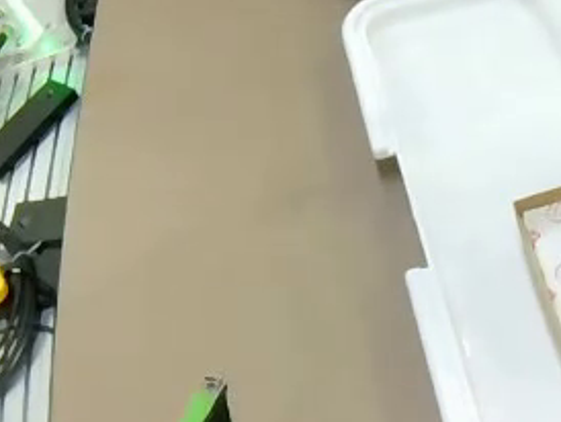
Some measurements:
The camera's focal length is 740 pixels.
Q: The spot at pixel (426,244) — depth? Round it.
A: Roughly 45 cm.
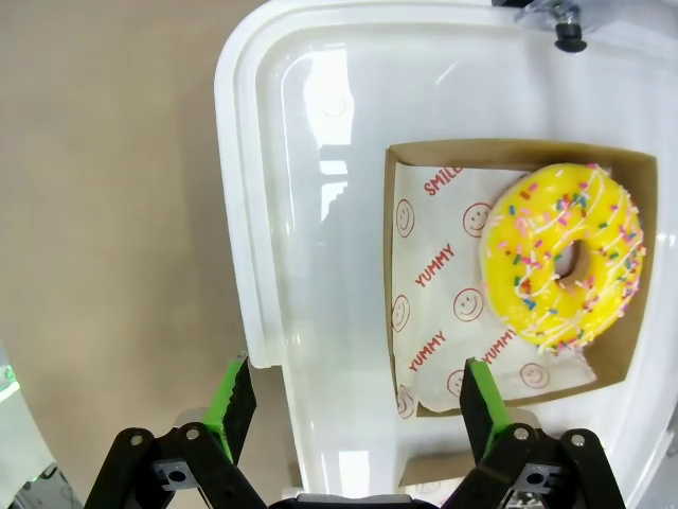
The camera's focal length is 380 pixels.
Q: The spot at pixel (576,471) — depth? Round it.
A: Roughly 8 cm.
